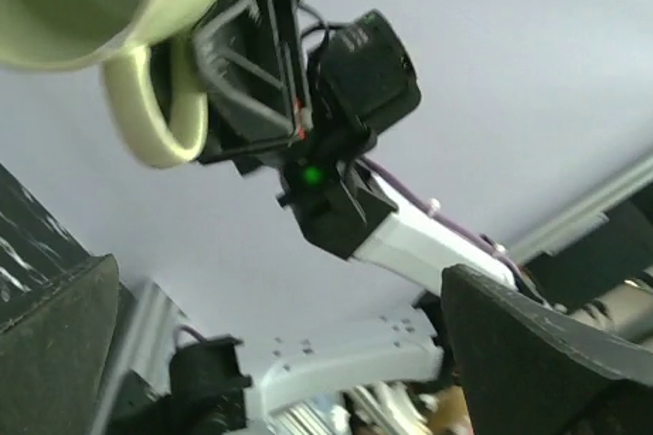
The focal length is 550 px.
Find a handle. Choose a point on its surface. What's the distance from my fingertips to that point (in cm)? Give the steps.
Where the fingertips would meet: pixel (281, 276), depth ≈ 14.9 cm
Handle: pixel (165, 143), depth ≈ 17.6 cm
Forward = object depth - fingertip depth = 17.6 - 14.9 = 2.7 cm
Right of the fingertips ≈ -3.7 cm
Down from the fingertips ≈ -3.9 cm
Distance = √(forward² + right² + down²) = √(2.7² + (-3.7)² + (-3.9)²) = 6.0 cm
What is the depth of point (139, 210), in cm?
78.7
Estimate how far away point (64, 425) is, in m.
0.11
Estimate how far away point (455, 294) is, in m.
0.14
